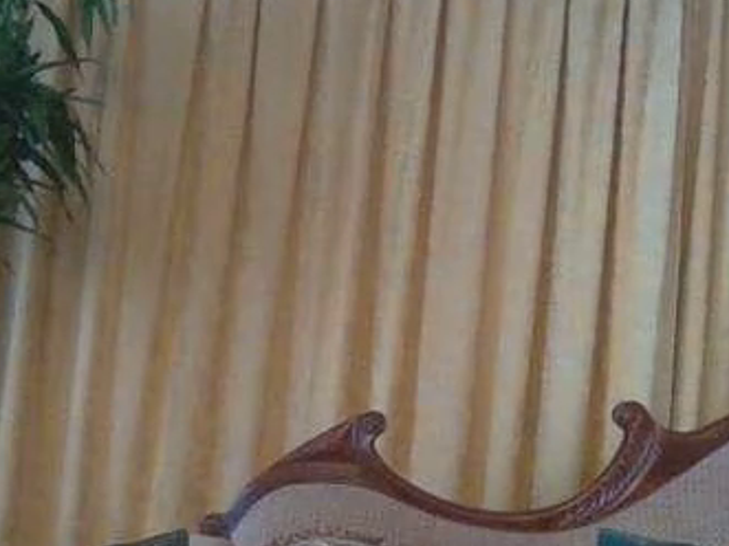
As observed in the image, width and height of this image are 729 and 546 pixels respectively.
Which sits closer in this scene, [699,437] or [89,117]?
[699,437]

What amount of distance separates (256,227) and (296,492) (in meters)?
0.89

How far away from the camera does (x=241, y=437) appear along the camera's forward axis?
2.41 meters

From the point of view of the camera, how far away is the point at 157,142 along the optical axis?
2503 mm

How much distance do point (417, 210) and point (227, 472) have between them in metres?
0.91

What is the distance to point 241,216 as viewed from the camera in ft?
8.11

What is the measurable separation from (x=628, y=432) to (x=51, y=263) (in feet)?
5.38

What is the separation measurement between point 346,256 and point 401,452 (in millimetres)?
566

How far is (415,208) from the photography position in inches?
96.31

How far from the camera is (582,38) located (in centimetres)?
247.7

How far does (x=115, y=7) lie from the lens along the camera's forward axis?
2449 millimetres

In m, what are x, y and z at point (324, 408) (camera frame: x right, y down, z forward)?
(-0.110, 0.376, 2.376)

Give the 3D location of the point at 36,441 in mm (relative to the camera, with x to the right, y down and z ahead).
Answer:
(-931, 478, 2409)

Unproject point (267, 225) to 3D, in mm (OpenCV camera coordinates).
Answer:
(-274, -130, 2466)

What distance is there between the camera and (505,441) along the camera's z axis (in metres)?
2.36

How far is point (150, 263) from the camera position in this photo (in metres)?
2.47

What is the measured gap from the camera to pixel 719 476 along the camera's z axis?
5.884 ft

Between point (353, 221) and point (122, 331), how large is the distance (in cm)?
72.6

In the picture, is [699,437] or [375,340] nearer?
[699,437]

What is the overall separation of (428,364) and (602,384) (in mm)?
473

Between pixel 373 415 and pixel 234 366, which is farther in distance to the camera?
pixel 234 366
